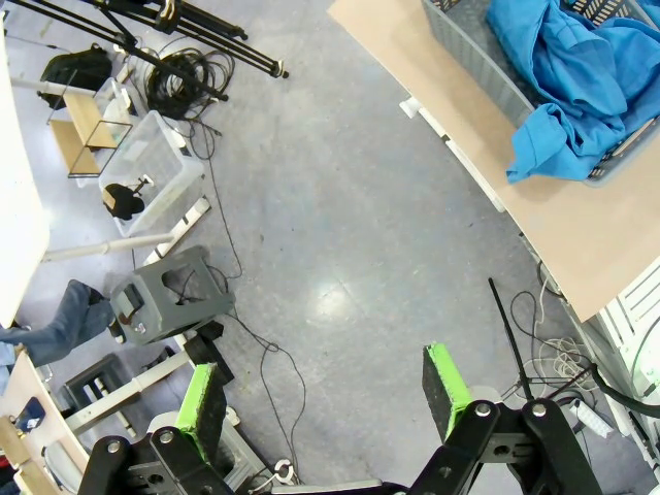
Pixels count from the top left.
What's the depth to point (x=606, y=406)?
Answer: 116 cm
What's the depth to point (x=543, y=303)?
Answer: 123 cm
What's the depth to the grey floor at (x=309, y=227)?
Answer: 148 cm
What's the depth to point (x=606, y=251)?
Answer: 42 cm
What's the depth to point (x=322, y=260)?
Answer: 148 cm
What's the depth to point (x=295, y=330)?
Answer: 156 cm
